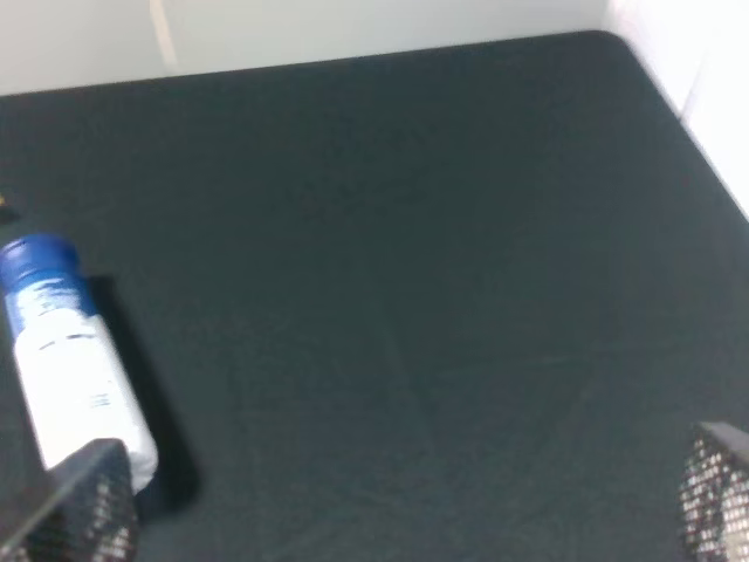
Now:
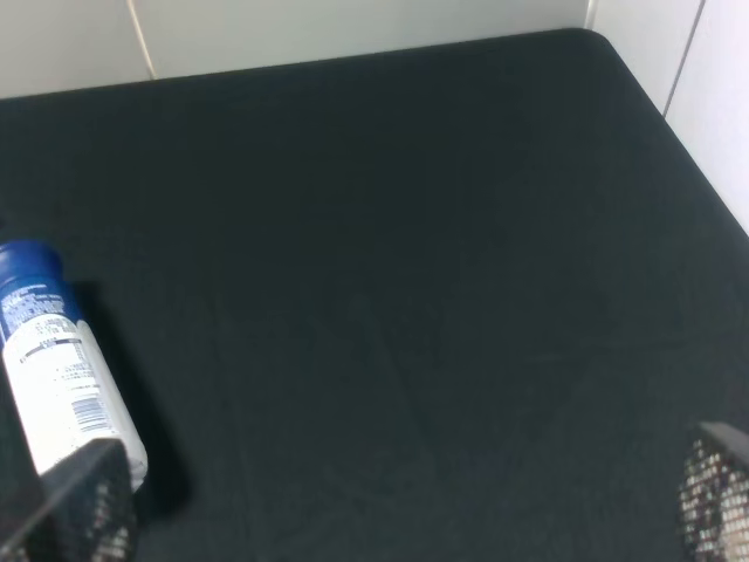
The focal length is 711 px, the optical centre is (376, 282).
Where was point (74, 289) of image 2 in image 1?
[89, 284]
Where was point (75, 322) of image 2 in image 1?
[89, 317]
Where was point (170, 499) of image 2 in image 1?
[178, 494]
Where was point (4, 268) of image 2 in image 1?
[20, 262]
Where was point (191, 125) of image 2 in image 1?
[207, 123]
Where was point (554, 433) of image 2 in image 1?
[563, 437]
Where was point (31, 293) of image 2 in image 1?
[45, 287]
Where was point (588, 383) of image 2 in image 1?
[598, 387]
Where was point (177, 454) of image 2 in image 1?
[186, 450]
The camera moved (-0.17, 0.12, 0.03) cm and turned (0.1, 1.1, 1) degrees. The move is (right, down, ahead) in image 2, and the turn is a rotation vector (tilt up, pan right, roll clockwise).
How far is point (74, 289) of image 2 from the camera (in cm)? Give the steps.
In image 1: (89, 284)
Lens distortion: small
Corrected for the turn = (89, 284) rotated by (-0.1, -1.1, -1) degrees = (73, 290)
Parallax in x = 73 - 74 = -1 px, too small to triangulate
Estimated depth ≈ 48.7 cm
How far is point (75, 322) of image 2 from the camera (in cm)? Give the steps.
In image 1: (89, 317)
Lens distortion: small
Corrected for the turn = (89, 317) rotated by (-0.1, -1.1, -1) degrees = (74, 324)
Parallax in y = 324 - 322 = 2 px, too small to triangulate
Estimated depth ≈ 41.4 cm
